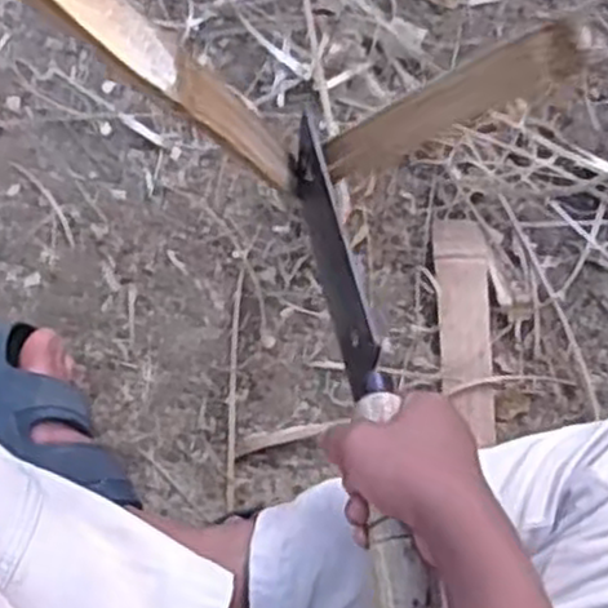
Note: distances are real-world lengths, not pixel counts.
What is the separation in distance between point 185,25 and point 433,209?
10.11 inches

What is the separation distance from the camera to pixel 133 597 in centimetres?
52.8

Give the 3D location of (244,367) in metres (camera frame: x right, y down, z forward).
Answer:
(-0.047, 0.051, 0.758)

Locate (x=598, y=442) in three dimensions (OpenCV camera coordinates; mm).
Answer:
(190, 90, 612)

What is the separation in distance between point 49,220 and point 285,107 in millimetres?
215

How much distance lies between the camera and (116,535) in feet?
1.828

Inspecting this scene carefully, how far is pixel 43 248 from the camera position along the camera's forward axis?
2.560 ft

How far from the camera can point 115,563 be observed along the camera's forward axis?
537mm

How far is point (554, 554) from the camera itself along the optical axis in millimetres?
568

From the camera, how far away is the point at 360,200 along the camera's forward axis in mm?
792

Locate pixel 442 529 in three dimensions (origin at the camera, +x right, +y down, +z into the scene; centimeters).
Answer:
(6.9, 11.3, 46.7)

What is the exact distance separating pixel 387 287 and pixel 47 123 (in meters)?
0.313

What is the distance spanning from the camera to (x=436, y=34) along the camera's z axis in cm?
82.4

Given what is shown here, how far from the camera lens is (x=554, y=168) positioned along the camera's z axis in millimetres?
782

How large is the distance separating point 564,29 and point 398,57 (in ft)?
1.021

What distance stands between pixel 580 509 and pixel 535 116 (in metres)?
0.367

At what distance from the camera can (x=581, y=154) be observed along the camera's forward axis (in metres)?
0.797
